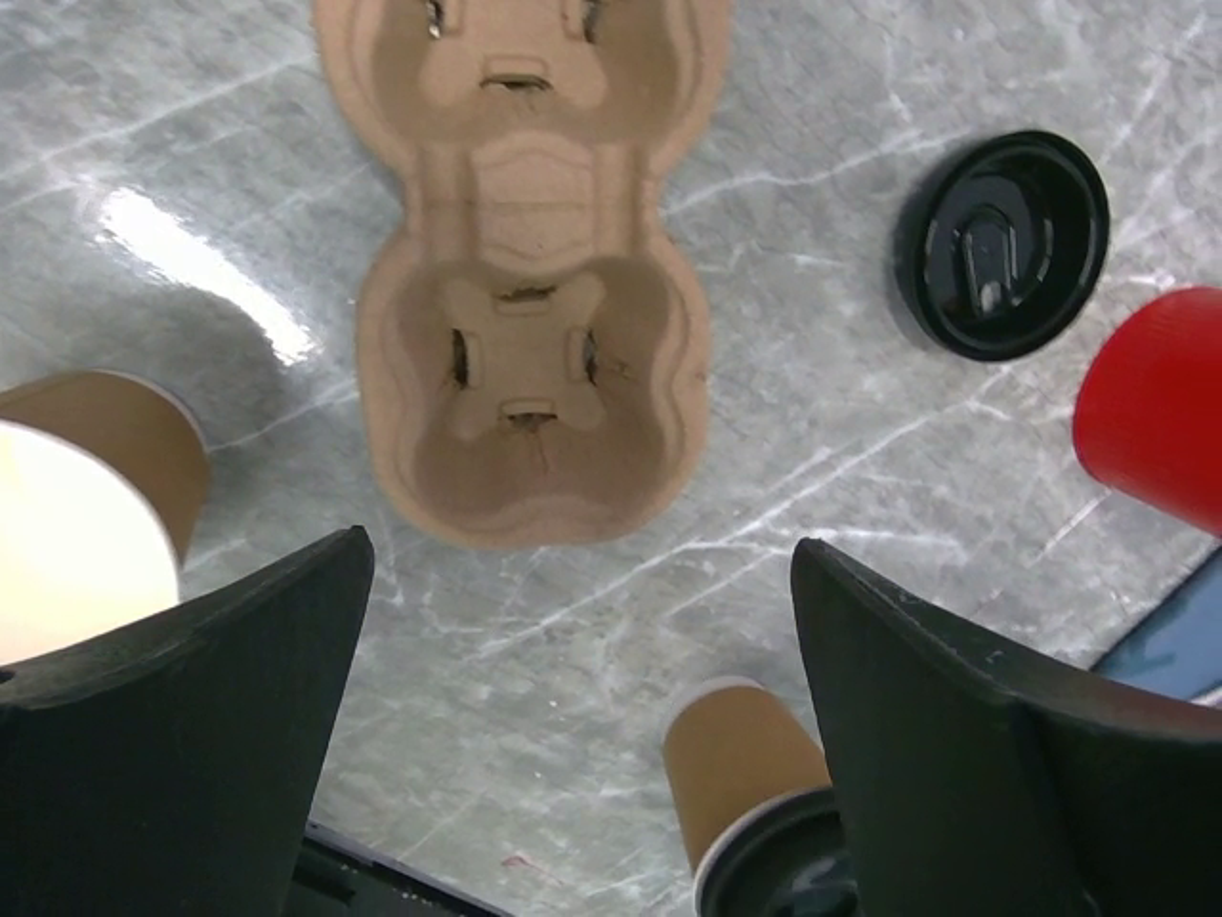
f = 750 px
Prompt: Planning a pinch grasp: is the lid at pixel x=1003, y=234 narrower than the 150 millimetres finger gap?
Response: yep

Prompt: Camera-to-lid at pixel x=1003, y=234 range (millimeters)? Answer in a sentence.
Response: The distance from the camera to the lid at pixel x=1003, y=234 is 312 millimetres.

